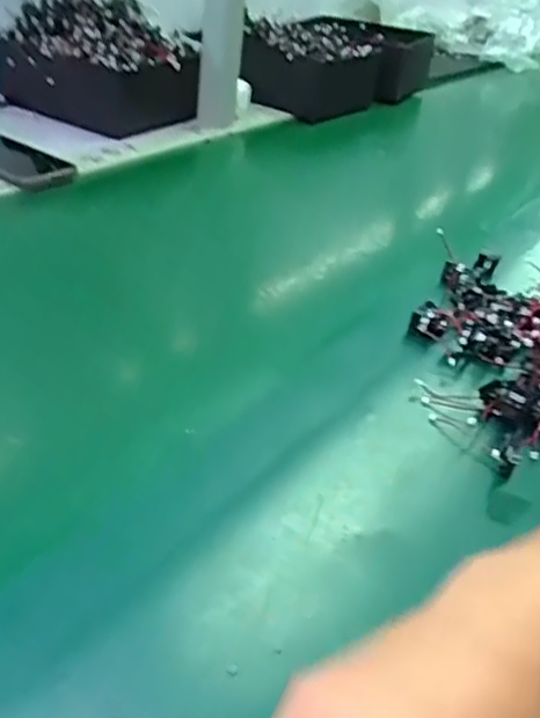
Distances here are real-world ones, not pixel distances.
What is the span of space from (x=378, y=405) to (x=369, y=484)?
87 millimetres

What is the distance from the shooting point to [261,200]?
1.206 m

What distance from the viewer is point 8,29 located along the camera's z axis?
1018 millimetres

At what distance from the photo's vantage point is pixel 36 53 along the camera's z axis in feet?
3.249

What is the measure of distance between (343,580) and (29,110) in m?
0.889

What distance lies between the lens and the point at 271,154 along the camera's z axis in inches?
46.65

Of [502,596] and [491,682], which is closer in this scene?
[491,682]

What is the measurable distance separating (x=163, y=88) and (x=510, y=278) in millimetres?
557

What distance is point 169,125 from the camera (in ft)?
3.464

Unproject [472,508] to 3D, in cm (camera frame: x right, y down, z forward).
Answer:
(12.6, 9.4, 44.0)

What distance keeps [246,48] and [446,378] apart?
0.894 m

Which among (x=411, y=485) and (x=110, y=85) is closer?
(x=411, y=485)

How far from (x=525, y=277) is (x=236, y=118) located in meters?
0.586

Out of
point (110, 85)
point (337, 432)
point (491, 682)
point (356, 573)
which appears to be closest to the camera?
point (491, 682)

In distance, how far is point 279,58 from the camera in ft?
4.019

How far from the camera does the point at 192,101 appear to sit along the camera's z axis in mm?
1050

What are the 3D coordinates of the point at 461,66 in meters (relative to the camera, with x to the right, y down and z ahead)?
(0.505, -0.767, 1.926)

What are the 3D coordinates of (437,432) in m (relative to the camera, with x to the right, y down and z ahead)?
(0.118, 0.052, 0.502)

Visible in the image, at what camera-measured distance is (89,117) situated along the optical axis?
102.4cm

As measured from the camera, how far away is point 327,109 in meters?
1.322

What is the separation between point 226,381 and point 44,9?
0.617m

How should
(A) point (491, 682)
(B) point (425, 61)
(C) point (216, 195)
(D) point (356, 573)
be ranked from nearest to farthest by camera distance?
(A) point (491, 682), (D) point (356, 573), (C) point (216, 195), (B) point (425, 61)

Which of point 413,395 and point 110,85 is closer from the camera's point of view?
point 413,395
